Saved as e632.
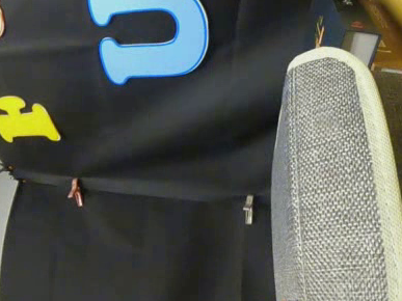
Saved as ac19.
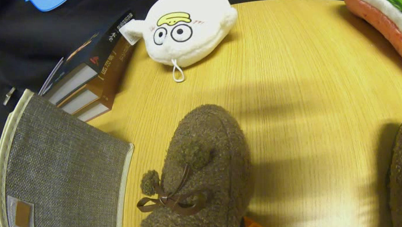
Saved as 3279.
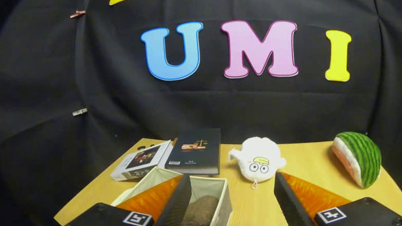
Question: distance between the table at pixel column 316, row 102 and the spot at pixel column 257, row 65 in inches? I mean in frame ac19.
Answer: Between the table at pixel column 316, row 102 and the spot at pixel column 257, row 65, the distance is 4.2 inches.

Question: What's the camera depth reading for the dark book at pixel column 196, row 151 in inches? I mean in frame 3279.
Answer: The dark book at pixel column 196, row 151 has a depth from the camera of 21.6 inches.

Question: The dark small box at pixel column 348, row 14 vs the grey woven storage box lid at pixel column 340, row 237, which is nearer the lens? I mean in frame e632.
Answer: When the dark small box at pixel column 348, row 14 and the grey woven storage box lid at pixel column 340, row 237 are compared by distance to the camera, the closer is the grey woven storage box lid.

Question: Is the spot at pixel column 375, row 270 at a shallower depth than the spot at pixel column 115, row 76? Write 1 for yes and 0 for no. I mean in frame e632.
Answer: 1

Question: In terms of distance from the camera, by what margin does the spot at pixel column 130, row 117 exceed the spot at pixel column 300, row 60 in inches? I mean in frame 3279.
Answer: The camera's distance to the spot at pixel column 130, row 117 is greater than its distance to the spot at pixel column 300, row 60 by 12.0 inches.

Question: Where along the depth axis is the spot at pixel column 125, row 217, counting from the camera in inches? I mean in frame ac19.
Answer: Measured from the camera, the spot at pixel column 125, row 217 is 8.2 inches away.

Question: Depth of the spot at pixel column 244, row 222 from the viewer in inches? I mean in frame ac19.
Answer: The spot at pixel column 244, row 222 lies at roughly 4.5 inches from the camera.

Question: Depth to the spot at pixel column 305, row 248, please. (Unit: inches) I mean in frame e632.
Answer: The depth of the spot at pixel column 305, row 248 is 4.9 inches.

